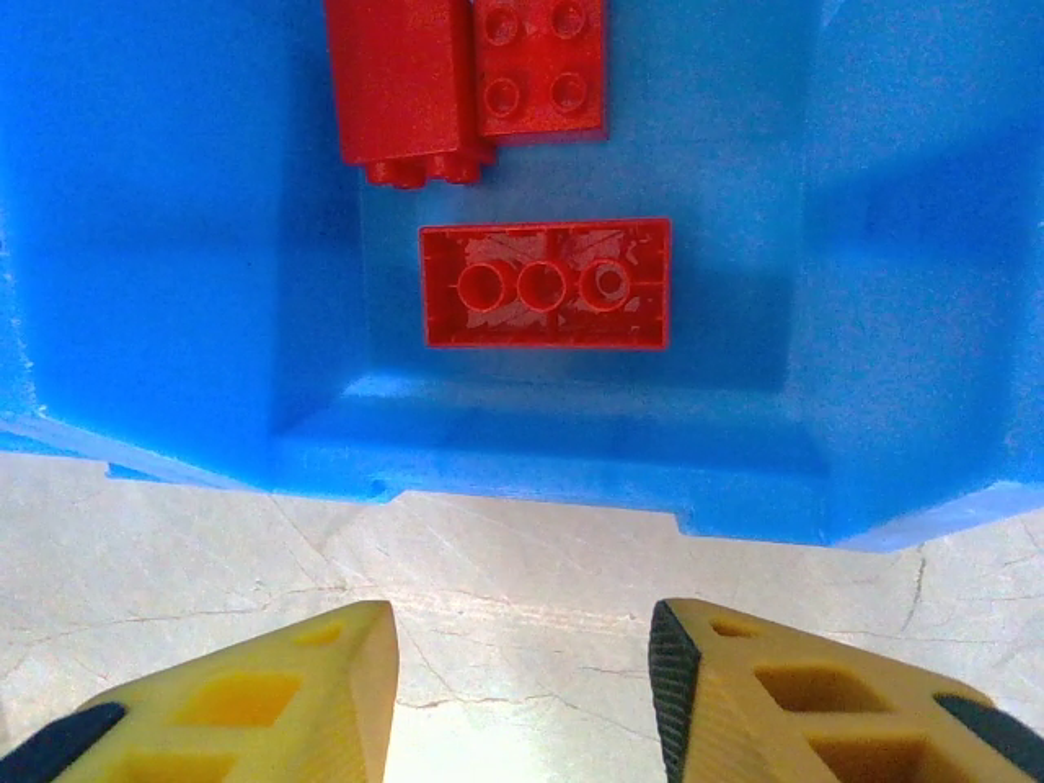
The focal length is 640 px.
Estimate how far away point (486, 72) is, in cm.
15.8
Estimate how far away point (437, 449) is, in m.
0.15
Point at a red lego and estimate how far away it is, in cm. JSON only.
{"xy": [527, 284], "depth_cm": 16.5}
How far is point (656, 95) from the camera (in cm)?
16.8
